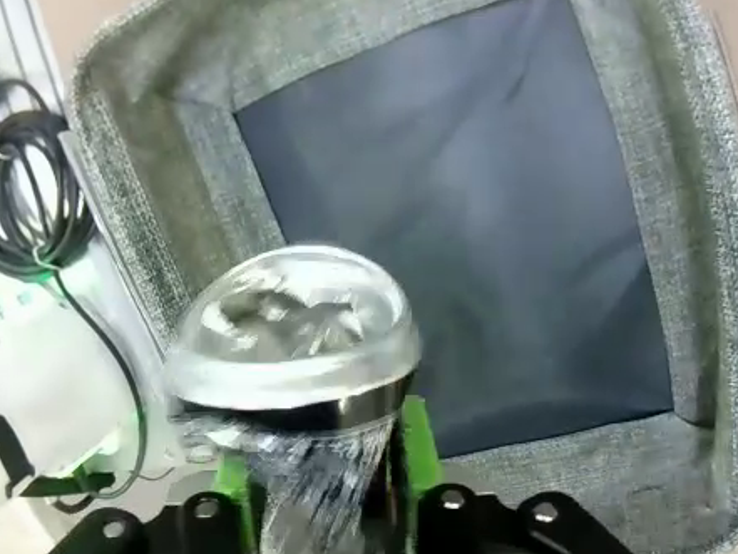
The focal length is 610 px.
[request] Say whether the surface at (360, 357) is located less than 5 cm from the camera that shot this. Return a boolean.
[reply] False
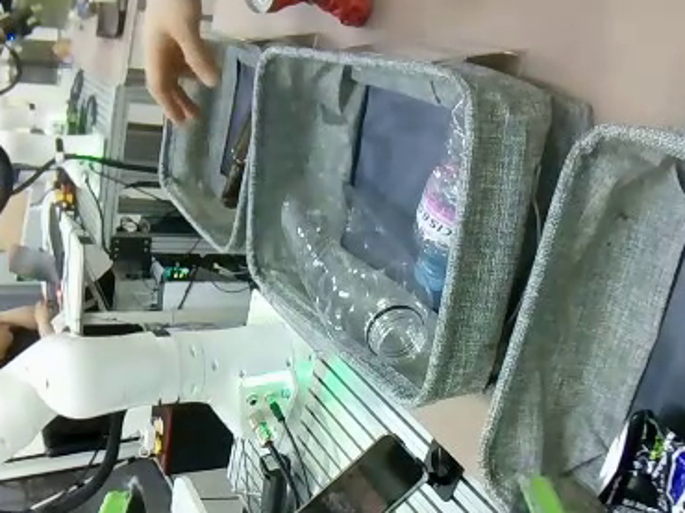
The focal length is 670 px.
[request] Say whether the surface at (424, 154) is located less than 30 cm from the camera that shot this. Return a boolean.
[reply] False
